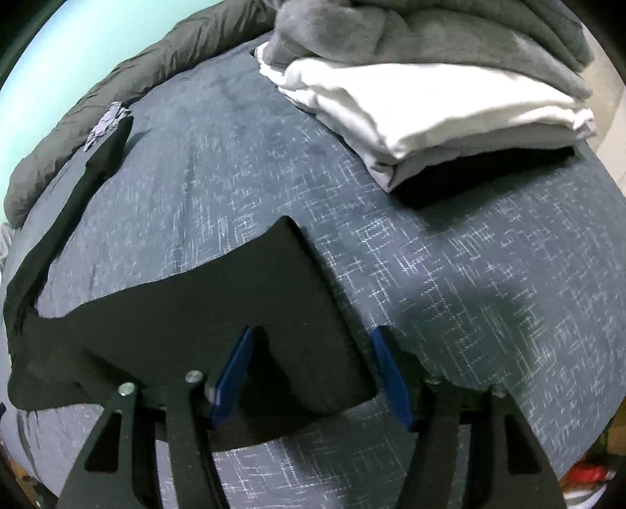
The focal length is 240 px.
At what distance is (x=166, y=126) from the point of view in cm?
33.2

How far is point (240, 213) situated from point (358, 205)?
92 millimetres

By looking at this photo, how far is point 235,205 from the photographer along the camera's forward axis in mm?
189

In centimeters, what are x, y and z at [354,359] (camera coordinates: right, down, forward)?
(2.0, 4.5, 11.2)

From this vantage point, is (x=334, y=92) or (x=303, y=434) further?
(x=303, y=434)

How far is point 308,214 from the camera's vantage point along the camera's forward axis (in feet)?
0.539

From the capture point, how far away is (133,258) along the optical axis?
20.3 centimetres

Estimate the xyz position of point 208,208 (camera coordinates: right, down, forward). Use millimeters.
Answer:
(-94, -54, 198)

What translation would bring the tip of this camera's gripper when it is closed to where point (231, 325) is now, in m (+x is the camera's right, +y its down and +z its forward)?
(-0.050, -0.003, 0.007)

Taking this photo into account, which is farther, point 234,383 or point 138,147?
point 138,147

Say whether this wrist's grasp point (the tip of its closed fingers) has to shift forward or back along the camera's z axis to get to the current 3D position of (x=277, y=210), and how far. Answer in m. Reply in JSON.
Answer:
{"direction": "forward", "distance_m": 0.044}

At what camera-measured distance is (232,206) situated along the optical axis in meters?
0.189

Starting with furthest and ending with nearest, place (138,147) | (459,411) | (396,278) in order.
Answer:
(138,147) > (396,278) > (459,411)

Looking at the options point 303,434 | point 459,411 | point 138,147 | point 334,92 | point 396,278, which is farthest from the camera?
point 138,147

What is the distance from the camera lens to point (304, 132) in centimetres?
20.6

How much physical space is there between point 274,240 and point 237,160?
12.1cm

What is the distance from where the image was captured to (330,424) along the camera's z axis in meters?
0.102

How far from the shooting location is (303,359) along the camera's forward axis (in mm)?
117

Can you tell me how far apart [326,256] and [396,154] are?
0.285 ft

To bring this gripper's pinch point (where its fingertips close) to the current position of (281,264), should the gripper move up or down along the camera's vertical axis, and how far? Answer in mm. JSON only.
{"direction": "up", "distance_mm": 39}

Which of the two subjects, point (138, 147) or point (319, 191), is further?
point (138, 147)

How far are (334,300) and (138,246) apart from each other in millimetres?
217

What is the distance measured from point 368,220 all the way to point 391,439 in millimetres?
129

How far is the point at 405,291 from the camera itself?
0.404 feet

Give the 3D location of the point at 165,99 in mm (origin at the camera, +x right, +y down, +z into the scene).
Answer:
(-397, -456, 432)

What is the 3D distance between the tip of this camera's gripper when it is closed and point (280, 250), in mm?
57

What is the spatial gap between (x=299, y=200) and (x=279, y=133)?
103 millimetres
